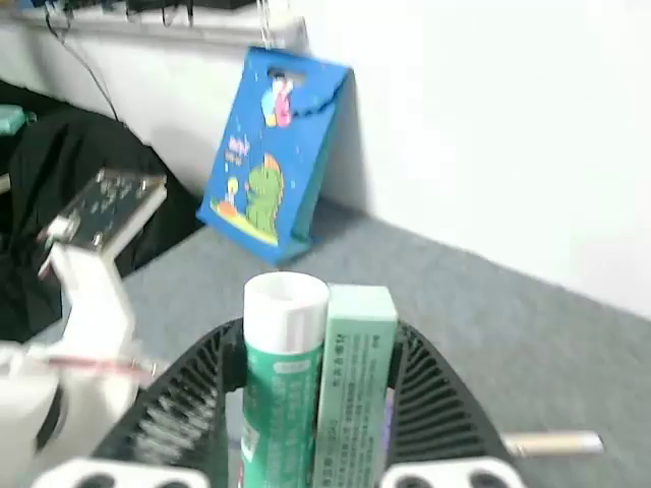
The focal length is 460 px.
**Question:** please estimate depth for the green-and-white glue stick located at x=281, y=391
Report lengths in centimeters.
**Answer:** 11.8

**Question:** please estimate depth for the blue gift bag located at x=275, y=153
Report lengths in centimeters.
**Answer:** 62.2

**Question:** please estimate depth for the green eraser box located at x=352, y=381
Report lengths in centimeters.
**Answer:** 12.2

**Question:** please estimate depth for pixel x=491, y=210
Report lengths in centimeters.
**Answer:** 53.6

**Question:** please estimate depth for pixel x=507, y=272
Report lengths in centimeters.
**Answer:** 54.7

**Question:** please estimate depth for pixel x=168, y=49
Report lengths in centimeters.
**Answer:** 86.8

